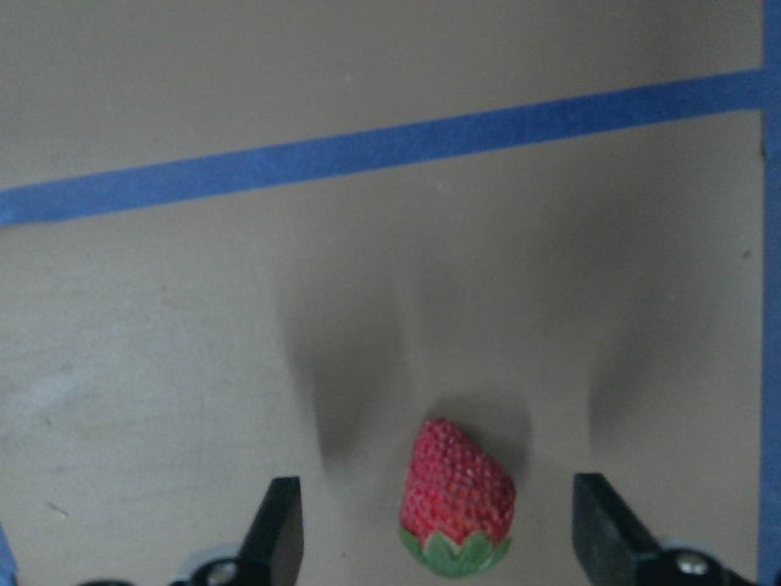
**Find: distance between gripper tips and the lone strawberry.**
1.6 centimetres

